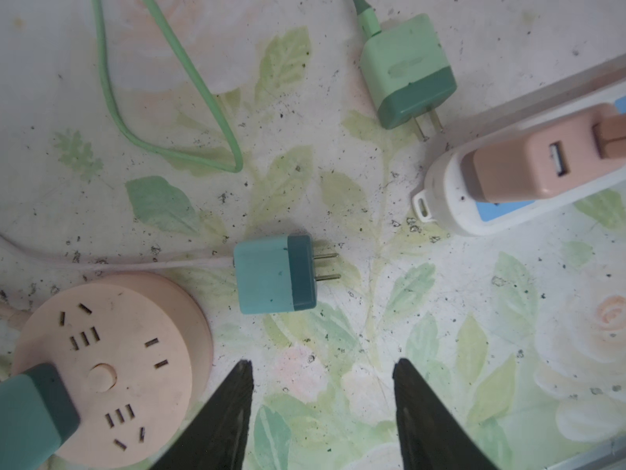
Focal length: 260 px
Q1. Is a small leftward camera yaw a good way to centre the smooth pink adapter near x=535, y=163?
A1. No

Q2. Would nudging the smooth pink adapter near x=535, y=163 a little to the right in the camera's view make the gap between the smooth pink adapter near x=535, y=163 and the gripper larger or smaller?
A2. Larger

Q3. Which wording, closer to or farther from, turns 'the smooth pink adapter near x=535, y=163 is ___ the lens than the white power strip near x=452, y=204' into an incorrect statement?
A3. Farther from

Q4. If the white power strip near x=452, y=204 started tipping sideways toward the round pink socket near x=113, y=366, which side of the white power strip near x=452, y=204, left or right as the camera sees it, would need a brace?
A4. Left

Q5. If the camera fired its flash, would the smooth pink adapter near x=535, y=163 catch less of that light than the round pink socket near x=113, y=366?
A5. No

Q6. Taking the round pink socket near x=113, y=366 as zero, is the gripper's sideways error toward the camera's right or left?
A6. Right

